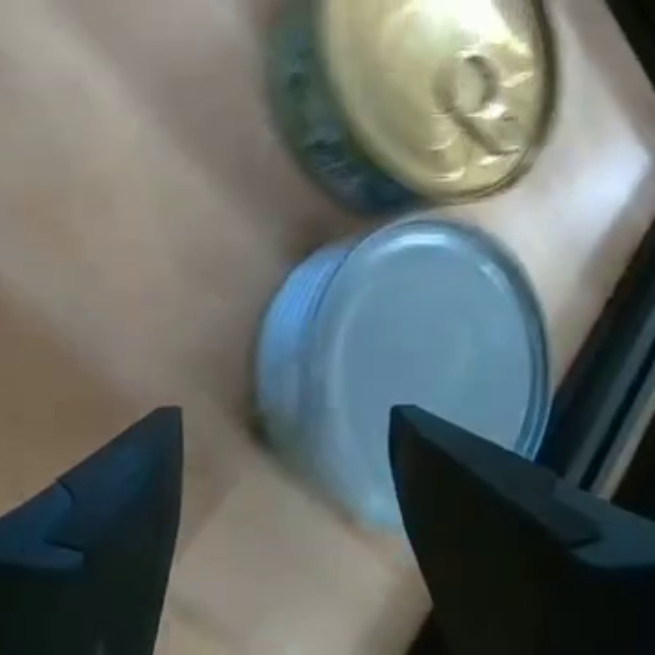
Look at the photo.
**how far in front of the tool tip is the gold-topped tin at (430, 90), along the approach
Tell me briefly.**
Estimated 7.9 centimetres.

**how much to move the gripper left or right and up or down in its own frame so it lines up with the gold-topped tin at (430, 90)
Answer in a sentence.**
The gripper should go 4.2 centimetres to the right and 6.0 centimetres up.

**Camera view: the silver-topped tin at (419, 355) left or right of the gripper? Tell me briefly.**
Easy: right.

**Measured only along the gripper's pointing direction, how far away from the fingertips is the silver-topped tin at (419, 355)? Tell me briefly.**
4.9 centimetres from the fingertips.

